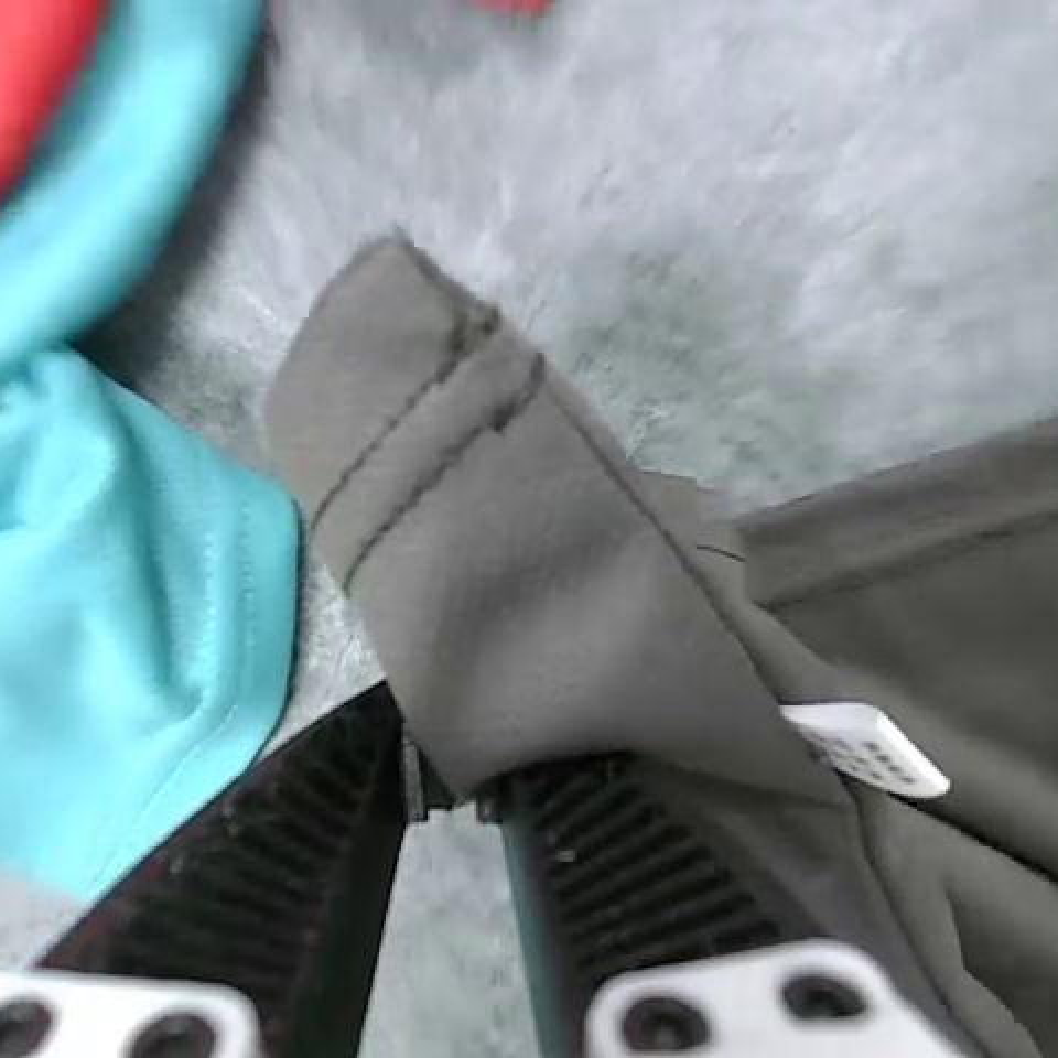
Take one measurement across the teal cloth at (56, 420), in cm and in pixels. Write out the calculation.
Actual size ~ 13.3 cm
Edges: (56, 128), (56, 887)
Size in the image = 887 - 128 = 759 px
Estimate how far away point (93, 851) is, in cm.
18.6
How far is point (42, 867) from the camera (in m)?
0.186
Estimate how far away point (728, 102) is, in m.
0.168
